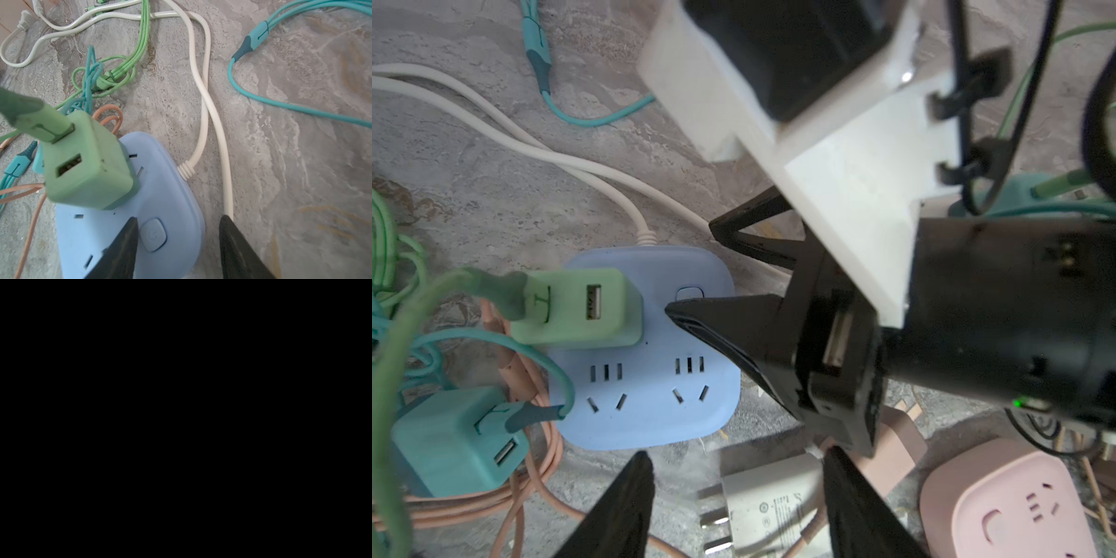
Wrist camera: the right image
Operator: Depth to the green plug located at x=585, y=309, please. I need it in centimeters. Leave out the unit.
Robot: 11.4
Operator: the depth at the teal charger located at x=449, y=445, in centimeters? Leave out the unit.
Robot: 12.9
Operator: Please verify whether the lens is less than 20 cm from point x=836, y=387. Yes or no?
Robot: Yes
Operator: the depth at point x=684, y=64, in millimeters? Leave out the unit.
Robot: 61
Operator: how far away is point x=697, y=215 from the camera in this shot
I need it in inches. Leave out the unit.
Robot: 7.9
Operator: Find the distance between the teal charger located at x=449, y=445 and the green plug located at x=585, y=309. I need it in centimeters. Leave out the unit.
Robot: 8.8
